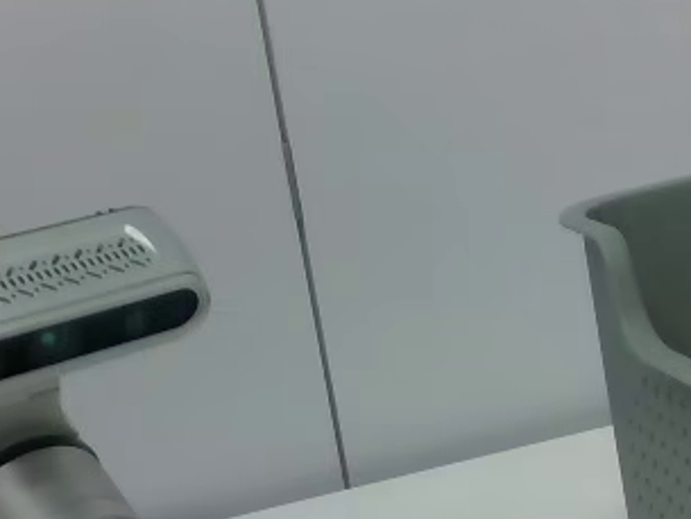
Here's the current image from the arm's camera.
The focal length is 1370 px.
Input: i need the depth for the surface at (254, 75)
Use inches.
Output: About 31.9 inches from the camera.
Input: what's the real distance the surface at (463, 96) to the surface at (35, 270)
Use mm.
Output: About 423 millimeters, straight-line.
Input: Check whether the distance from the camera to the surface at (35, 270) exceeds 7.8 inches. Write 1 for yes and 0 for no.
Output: 1
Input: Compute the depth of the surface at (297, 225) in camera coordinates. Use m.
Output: Somewhere near 0.833 meters.
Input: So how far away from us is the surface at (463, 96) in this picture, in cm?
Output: Around 83.9 centimeters.
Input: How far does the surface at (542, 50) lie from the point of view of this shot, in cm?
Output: It's 84.4 centimeters away.
